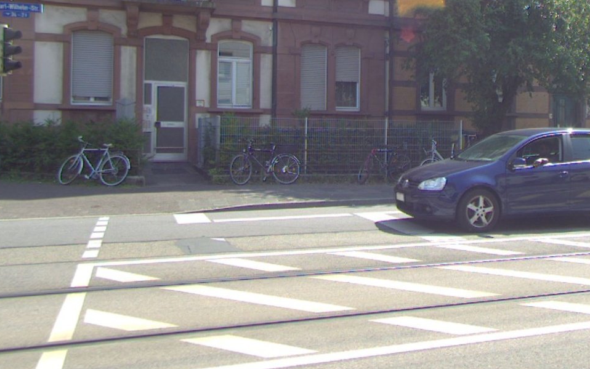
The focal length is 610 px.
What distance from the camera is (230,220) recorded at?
31.7 feet

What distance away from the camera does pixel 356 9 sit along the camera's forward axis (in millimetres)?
19229

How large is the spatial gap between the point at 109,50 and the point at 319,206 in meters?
9.58

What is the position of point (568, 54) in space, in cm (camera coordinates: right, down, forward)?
(661, -299, 1387)

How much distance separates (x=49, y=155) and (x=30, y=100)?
3150 mm

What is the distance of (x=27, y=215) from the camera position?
35.1 feet

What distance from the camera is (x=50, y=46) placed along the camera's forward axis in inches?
677

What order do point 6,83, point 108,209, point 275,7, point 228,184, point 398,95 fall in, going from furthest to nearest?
point 398,95 > point 275,7 > point 6,83 > point 228,184 > point 108,209

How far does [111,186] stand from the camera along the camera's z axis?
1340 centimetres

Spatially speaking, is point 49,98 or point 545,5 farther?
point 49,98

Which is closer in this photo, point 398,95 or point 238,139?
point 238,139

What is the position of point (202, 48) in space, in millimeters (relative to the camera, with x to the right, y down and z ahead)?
(-2742, -3941, 18292)

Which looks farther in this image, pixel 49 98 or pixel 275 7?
pixel 275 7

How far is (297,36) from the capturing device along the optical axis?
61.8 ft

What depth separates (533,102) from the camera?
2160 cm

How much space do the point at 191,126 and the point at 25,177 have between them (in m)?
5.11

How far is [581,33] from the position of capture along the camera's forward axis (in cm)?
1401

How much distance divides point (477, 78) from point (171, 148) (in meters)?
9.20

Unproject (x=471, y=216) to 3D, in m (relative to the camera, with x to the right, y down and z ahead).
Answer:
(2.84, 0.49, 9.60)

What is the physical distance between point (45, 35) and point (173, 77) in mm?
3557

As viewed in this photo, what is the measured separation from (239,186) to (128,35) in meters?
7.02

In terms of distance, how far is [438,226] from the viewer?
8.72 metres

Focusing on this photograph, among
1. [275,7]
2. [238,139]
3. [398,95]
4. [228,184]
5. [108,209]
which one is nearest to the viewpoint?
[108,209]
